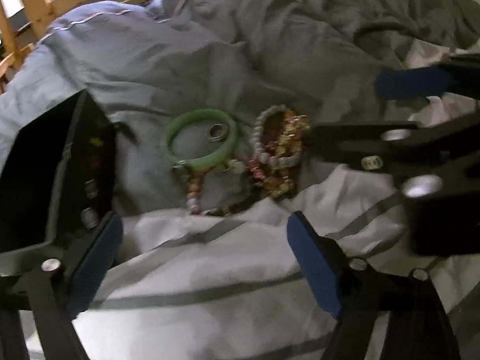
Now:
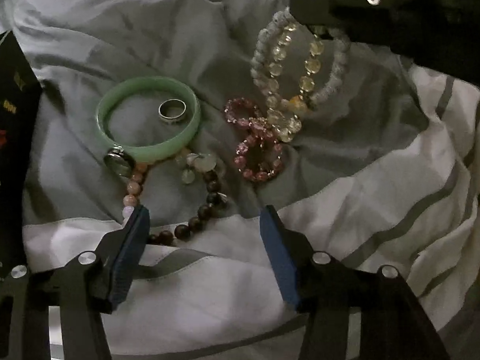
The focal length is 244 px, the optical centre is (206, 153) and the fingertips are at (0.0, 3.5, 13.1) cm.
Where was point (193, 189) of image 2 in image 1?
[237, 183]
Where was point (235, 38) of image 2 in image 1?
[257, 69]
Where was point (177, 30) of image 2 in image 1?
[213, 71]
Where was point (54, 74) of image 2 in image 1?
[125, 117]
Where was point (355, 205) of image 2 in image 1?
[354, 181]
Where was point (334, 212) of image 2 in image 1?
[338, 189]
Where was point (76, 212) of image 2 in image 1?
[154, 207]
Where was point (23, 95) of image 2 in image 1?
[103, 133]
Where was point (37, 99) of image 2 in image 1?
[113, 136]
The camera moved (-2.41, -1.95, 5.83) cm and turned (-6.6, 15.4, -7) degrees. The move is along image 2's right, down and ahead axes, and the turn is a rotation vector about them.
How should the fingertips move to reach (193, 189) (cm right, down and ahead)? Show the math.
In image 1: (237, 183)
Lens distortion: small
Corrected for the turn = (237, 183) rotated by (6.6, -15.4, 7) degrees = (169, 154)
Parallax in y = 154 - 189 = -35 px
Pixels from centre = 154 - 153 = 1 px
Depth = (focal length · move down - pixels from centre · move ahead) / parallax = (244 · (-1.95) - 1 · 5.83) / (-35) = (-475.8 - 5.83) / (-35) = -481.63 / (-35) = 13.8 cm
Right of the camera = (x - centre x) · depth / focal length = (193 - 206) · 13.8 / 244 = -0.7 cm
Down from the camera = (y - centre y) · depth / focal length = (189 - 153) · 13.8 / 244 = 2.0 cm
Offset = (right, down, depth) - fingertips = (-0.7, 2.0, 13.8) - (0.0, 3.5, 13.1) = (-0.7, -1.5, 0.7) cm
Would closing now pinch that exact spot? maybe
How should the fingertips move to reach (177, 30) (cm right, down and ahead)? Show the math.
In image 1: (213, 71)
Lens distortion: too large to triangulate
Depth ≈ 18.5 cm
Right of the camera ≈ -2.4 cm
Down from the camera ≈ -10.4 cm
Offset = (right, down, depth) - fingertips = (-2.4, -10.4, 18.5) - (0.0, 3.5, 13.1) = (-2.4, -13.9, 5.4) cm
Would closing now pinch that exact spot? no
